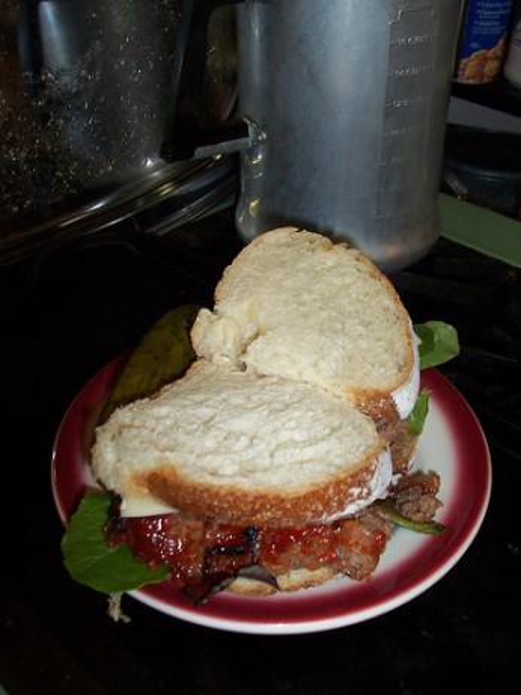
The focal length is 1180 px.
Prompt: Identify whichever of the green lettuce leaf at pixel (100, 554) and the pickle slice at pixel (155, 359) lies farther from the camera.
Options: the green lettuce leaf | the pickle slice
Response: the pickle slice

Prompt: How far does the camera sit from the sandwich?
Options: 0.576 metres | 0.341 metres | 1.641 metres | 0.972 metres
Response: 0.576 metres

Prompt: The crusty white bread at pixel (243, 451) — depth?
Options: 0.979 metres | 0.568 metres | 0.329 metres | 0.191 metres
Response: 0.568 metres

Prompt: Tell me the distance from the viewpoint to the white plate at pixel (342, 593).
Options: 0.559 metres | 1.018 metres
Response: 0.559 metres

